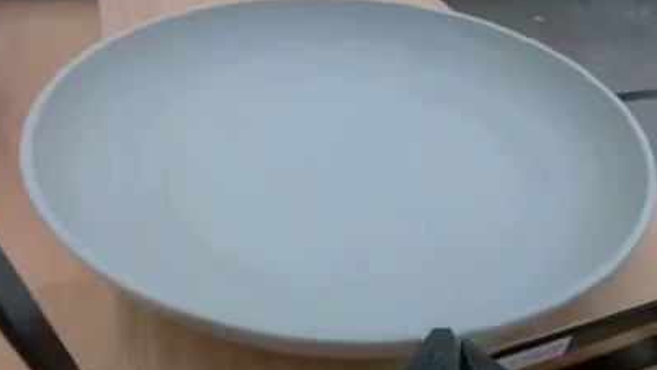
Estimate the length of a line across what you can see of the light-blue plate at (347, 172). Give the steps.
Real size ≈ 17.4 cm
Edge pixels: (23, 173), (654, 173)
Apparent size = 654 − 23 = 631 px
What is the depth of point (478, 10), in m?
2.698
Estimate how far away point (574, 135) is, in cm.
19.2
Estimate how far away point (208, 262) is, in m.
0.153
